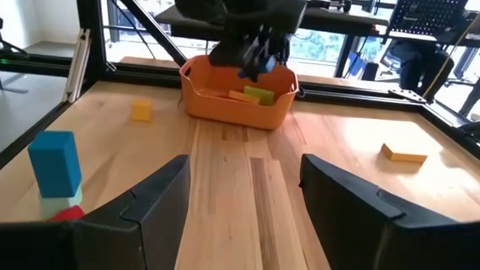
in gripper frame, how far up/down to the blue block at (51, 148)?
Down by 5.4 centimeters.
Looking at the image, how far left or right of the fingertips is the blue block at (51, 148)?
Left by 16.3 centimeters.
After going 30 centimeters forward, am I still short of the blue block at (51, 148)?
No.
